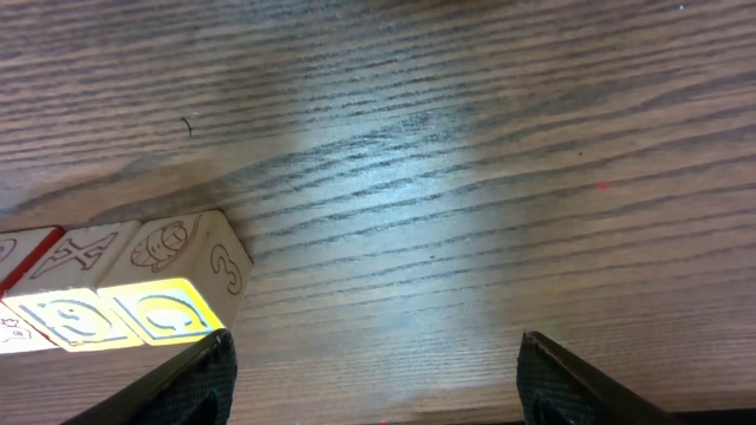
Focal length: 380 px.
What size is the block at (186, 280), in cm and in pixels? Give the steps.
True size ≈ 4.3 cm
Edge pixels: (139, 233), (231, 325)
Apparent size = √((231 − 139)² + (325 − 233)²) = 130 px
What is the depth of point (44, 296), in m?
0.112
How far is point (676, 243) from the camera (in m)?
0.137
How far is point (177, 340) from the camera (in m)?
0.125
